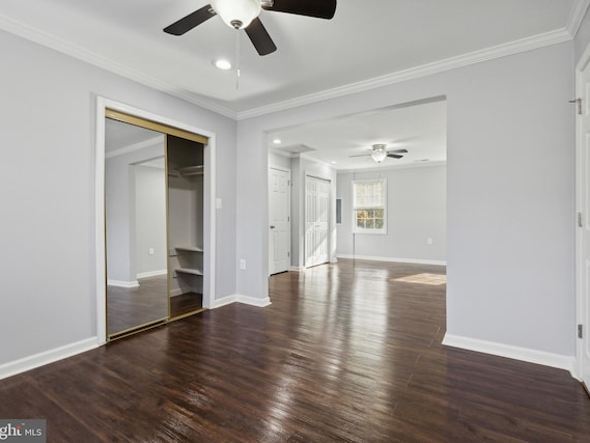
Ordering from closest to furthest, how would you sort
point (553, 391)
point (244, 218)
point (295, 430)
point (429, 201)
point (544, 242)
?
point (295, 430) → point (553, 391) → point (544, 242) → point (244, 218) → point (429, 201)

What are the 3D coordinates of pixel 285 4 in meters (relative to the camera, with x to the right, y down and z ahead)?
(-0.05, -1.16, 1.66)

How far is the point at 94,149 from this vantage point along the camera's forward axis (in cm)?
276

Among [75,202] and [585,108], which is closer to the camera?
[585,108]

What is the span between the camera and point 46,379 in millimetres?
2214

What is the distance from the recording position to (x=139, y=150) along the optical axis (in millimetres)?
3190

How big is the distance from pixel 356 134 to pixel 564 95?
118 inches

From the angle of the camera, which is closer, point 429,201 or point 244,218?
point 244,218

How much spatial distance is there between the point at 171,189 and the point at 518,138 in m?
3.53

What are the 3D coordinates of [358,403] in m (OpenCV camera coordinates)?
(0.38, 1.10, 1.86)

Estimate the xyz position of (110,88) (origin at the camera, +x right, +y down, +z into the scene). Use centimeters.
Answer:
(-166, -120, 286)

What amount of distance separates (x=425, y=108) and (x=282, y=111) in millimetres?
1753

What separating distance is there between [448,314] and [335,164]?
5.59 m

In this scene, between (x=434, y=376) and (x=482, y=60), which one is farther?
(x=482, y=60)

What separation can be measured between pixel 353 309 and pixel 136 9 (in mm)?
3495

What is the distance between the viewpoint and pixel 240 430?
64.7 inches

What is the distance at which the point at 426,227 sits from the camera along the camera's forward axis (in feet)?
24.8

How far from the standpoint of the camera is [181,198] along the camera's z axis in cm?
385

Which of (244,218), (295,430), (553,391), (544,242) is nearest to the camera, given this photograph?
(295,430)

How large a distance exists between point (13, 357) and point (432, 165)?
7808 millimetres

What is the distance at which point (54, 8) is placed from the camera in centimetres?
215

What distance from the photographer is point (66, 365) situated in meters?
2.41

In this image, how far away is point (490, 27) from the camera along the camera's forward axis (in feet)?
7.28
